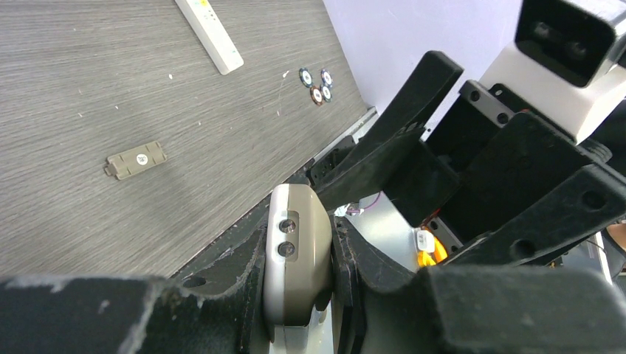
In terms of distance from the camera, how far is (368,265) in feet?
0.28

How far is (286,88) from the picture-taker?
55.5cm

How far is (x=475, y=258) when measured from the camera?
0.15m

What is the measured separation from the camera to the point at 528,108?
16.2cm

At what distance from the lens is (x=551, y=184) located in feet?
0.49

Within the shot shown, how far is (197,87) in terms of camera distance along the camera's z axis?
40.2 cm

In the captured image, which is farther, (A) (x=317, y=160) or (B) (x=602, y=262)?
(B) (x=602, y=262)

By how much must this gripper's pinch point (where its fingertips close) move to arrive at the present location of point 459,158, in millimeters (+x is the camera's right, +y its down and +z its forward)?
(92, -30, 44)

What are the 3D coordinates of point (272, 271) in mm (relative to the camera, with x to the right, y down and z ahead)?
(-12, 27, 93)

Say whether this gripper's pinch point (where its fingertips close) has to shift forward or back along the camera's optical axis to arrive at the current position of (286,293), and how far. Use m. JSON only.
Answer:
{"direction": "back", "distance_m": 0.060}

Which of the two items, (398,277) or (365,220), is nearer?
(398,277)

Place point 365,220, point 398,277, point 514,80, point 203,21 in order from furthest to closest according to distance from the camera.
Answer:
1. point 365,220
2. point 203,21
3. point 514,80
4. point 398,277

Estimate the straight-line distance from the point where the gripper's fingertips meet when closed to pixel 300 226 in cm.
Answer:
4.9

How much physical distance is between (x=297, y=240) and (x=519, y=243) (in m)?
0.11

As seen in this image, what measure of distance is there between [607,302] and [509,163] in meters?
0.15

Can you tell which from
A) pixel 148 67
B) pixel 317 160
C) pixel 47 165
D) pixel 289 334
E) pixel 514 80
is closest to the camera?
pixel 289 334

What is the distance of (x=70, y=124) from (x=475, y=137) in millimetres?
326

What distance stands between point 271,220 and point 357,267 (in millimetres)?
33

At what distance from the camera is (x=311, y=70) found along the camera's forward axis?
64.2 cm

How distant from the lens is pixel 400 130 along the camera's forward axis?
0.18m

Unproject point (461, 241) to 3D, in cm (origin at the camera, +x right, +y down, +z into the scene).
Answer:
(9.1, 3.9, 19.5)

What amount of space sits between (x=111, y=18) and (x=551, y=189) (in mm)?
409

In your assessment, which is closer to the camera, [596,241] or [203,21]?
[203,21]

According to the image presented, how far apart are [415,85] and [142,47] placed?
31.6cm

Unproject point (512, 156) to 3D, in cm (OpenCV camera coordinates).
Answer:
(10.1, -1.1, 16.1)

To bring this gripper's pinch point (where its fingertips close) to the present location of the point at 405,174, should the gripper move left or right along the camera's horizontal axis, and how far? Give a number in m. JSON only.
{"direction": "right", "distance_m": 0.065}

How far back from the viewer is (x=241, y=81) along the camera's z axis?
1.534ft
